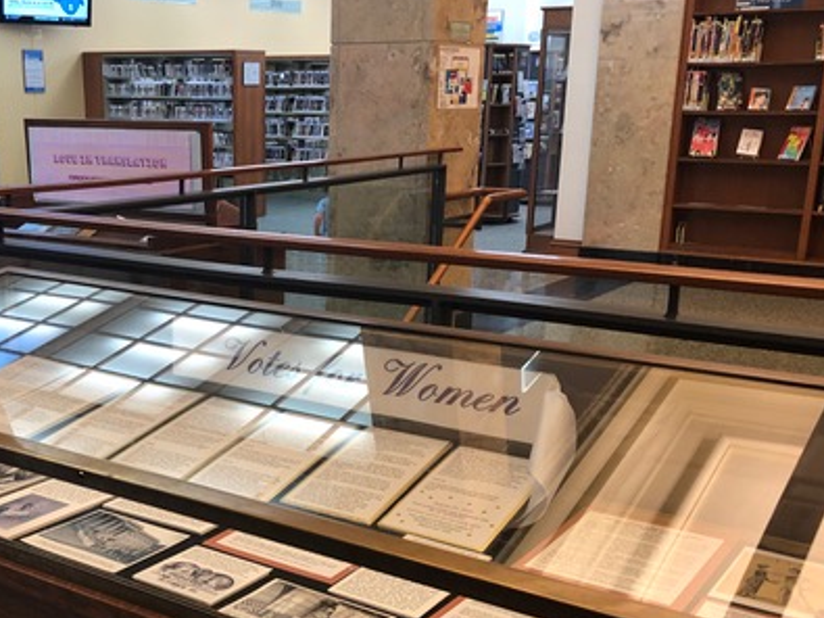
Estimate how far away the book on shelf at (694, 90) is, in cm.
815.6
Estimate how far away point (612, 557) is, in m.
1.090
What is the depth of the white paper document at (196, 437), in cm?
150.0
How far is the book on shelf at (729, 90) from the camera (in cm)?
808.6
